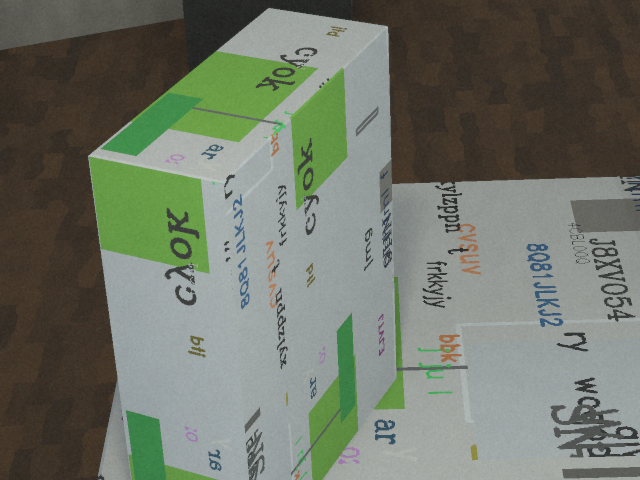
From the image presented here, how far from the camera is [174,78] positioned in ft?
9.372

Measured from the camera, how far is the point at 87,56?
2.951 m

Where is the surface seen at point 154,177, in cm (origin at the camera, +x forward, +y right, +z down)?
(66.6, -6.7, -2.5)

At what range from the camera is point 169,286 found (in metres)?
0.693

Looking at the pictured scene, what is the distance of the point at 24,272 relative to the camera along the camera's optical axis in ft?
7.642

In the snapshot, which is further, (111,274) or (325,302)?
(325,302)

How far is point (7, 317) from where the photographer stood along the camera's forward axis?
2.232 m

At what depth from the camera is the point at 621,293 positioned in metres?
0.943

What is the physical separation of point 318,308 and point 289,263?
0.155 feet

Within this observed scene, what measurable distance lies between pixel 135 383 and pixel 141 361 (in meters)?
0.014

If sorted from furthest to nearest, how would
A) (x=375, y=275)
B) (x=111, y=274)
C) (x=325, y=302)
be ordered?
(x=375, y=275) → (x=325, y=302) → (x=111, y=274)

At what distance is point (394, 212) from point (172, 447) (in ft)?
1.090

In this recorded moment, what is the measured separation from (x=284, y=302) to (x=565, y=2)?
2.432m

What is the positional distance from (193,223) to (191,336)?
58 millimetres

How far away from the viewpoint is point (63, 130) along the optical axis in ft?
8.872

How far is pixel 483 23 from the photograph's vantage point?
299.9 cm

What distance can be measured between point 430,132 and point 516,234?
1.647m

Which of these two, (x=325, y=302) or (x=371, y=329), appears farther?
(x=371, y=329)

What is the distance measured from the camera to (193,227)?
26.39 inches

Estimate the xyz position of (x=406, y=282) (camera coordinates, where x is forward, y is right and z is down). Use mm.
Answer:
(963, 51, 25)

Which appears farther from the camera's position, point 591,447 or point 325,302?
point 591,447

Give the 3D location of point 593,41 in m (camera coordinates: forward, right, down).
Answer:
(2.912, 0.487, -0.353)

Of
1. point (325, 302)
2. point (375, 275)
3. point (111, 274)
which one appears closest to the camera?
point (111, 274)
